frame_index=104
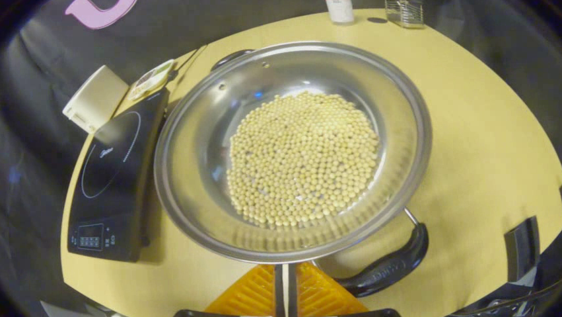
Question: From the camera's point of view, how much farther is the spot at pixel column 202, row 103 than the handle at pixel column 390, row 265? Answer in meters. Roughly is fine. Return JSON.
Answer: {"result_m": 0.11}

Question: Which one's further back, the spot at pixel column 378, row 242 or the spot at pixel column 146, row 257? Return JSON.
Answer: {"result": "spot at pixel column 146, row 257"}

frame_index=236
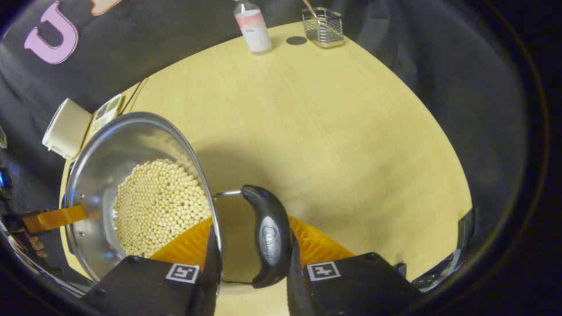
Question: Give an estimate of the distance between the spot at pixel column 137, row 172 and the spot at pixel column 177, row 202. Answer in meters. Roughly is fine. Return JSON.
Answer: {"result_m": 0.09}

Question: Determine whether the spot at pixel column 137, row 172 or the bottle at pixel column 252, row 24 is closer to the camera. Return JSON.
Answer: {"result": "spot at pixel column 137, row 172"}

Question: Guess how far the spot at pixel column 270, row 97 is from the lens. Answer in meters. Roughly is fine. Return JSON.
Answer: {"result_m": 0.33}

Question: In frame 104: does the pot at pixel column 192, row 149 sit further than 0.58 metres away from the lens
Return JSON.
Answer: {"result": false}

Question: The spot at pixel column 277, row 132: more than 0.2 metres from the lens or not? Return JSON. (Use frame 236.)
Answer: {"result": true}

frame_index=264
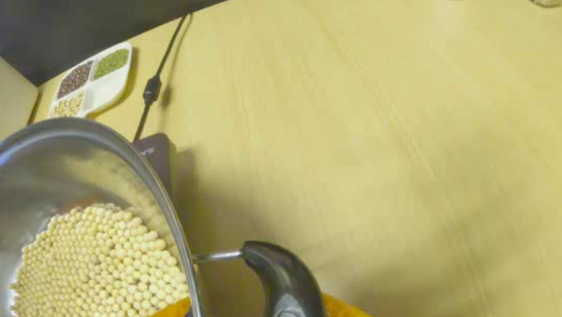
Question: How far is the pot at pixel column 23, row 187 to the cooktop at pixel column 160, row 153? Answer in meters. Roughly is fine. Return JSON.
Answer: {"result_m": 0.13}

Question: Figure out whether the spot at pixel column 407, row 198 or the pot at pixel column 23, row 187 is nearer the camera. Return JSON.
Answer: {"result": "pot at pixel column 23, row 187"}

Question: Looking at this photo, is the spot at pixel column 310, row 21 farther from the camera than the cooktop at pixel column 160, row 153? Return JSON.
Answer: {"result": true}

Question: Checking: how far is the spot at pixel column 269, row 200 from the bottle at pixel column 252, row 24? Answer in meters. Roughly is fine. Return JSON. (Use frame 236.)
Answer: {"result_m": 0.41}

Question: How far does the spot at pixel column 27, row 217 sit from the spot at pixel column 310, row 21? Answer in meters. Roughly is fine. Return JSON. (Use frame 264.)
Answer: {"result_m": 0.42}

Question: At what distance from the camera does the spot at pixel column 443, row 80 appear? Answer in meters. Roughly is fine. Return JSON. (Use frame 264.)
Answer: {"result_m": 0.32}

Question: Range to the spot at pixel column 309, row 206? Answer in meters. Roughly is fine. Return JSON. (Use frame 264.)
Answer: {"result_m": 0.28}

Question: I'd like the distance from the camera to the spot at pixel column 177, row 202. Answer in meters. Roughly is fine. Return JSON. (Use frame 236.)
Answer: {"result_m": 0.18}

